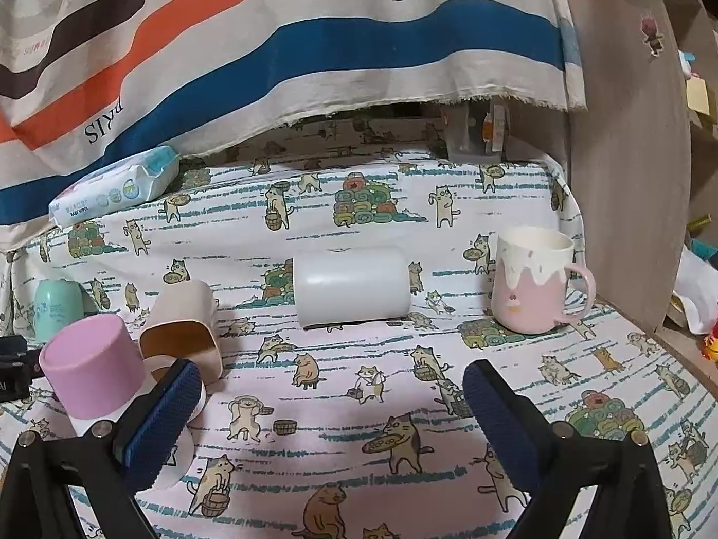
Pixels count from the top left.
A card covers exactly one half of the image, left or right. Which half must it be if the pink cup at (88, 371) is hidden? left
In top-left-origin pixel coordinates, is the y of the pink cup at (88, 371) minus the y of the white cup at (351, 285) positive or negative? positive
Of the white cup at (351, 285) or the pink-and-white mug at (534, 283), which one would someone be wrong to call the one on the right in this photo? the white cup
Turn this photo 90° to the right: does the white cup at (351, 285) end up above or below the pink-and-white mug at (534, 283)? above
